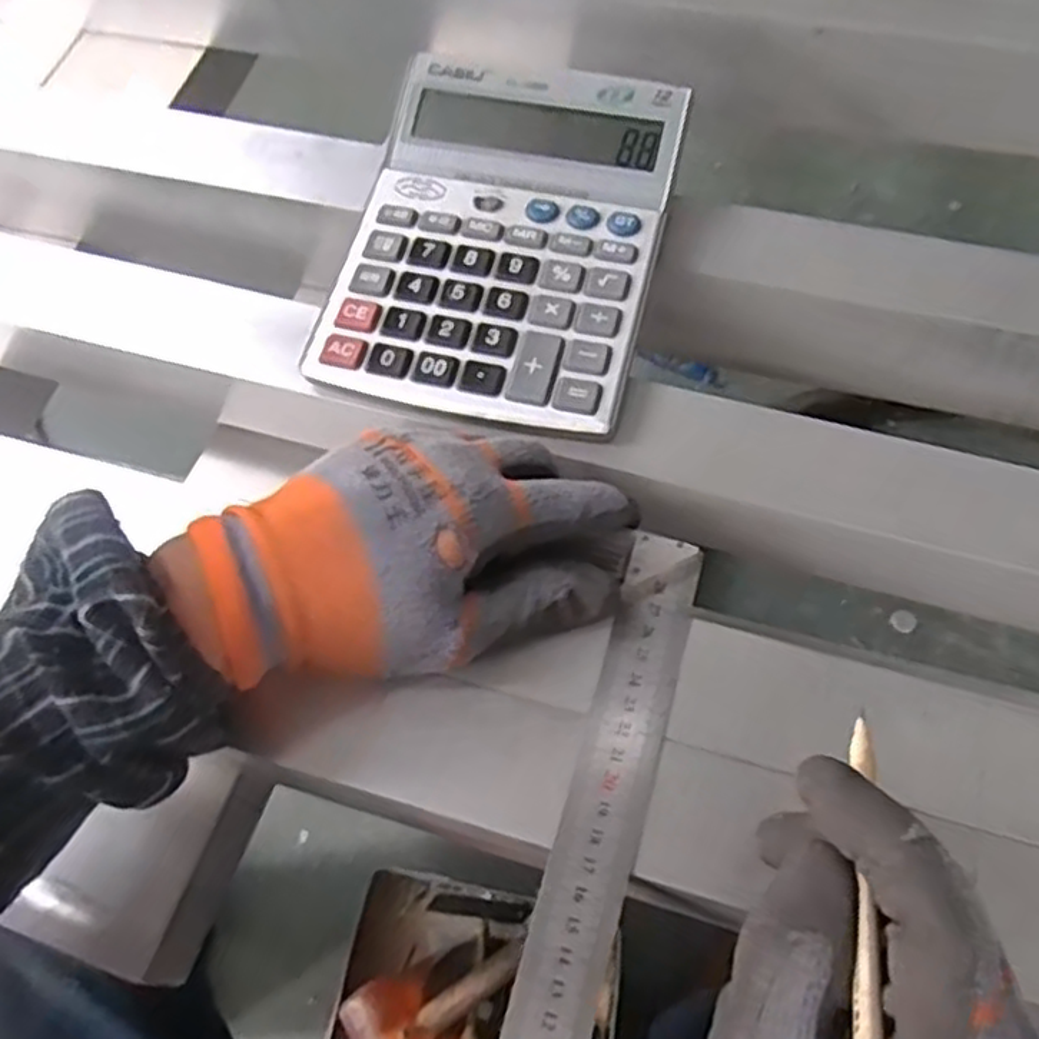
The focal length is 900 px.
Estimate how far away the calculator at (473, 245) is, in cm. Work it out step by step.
Opposite edges: (545, 72), (463, 417)
Actual size ≈ 17.1 cm
Size in the image = √((545 - 463)² + (417 - 72)²) = 355 px
Distance = focal length × actual size / size in the image = 900 × 17.1 / 355 = 43.4 cm
